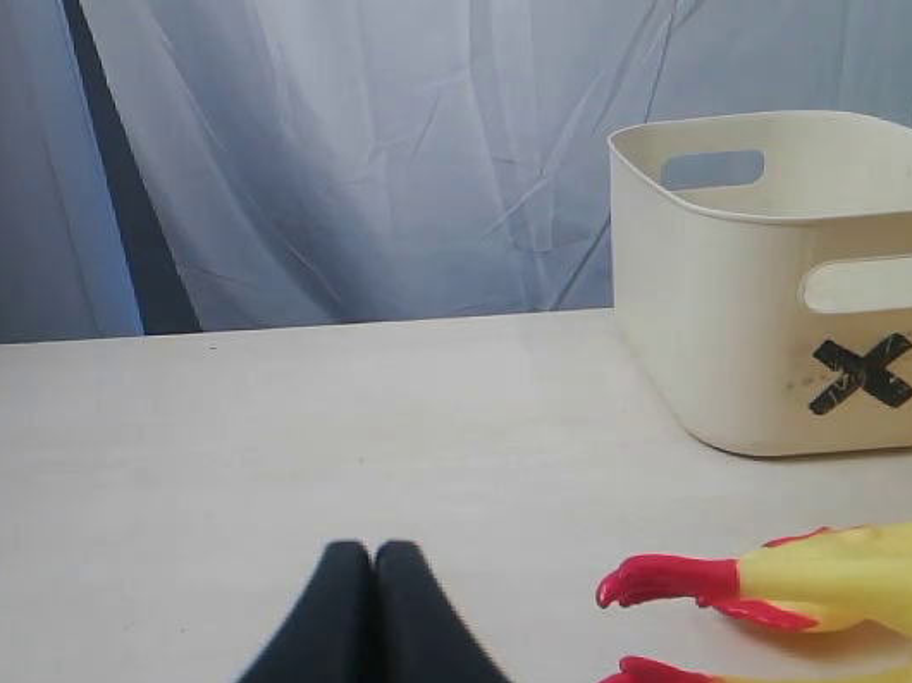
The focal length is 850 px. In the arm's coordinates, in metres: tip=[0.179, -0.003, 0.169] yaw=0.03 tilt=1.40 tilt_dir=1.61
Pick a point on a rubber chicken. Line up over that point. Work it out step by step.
Rubber chicken: at (821, 580)
Going straight down, the gripper lands: below the image
Error right in the image ≈ 0.177 m
Error up in the image ≈ 0.178 m
Image right, in the arm's axes = (cos(yaw), sin(yaw)) = (cos(0.03), sin(0.03)) = (1.000, 0.030)
Image up, in the arm's axes = (-sin(yaw), cos(yaw)) = (-0.030, 1.000)
Move = error right × image right + error up × image up = 0.177 × (1.000, 0.030) + 0.178 × (-0.030, 1.000) = (0.172, 0.183) m
New position = tip + move = (0.179, -0.003) + (0.172, 0.183) = (0.351, 0.180) m
Distance to move = √(0.172² + 0.183²) = 0.251 m
Lined up already (within 0.02 m)? 0.251 ≥ 0.02, so no
